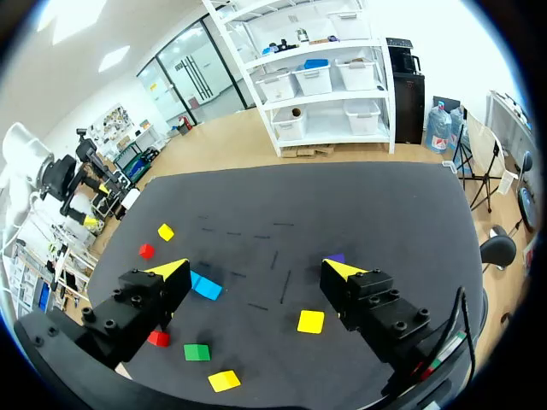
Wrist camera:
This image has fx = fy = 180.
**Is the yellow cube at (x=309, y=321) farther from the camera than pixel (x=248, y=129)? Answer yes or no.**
No.

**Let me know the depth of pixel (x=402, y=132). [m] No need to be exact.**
1.16 meters from the camera.

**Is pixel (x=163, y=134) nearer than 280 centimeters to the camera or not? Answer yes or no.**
No.

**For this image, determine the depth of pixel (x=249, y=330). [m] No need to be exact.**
About 0.23 meters from the camera.

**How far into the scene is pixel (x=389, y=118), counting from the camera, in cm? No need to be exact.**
I'd say 107 centimeters.

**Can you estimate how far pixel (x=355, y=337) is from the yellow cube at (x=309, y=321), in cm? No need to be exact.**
Approximately 8 centimeters.

